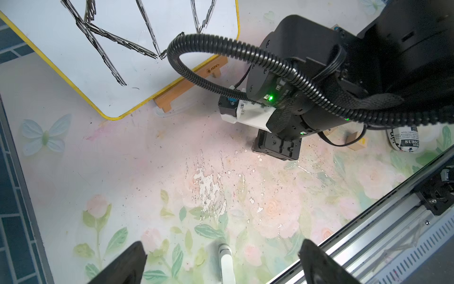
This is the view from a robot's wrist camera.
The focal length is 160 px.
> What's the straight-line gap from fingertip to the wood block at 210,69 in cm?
34.6
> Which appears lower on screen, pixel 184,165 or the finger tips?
the finger tips
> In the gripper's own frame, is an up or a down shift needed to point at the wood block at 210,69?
up
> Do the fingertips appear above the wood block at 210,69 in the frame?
no
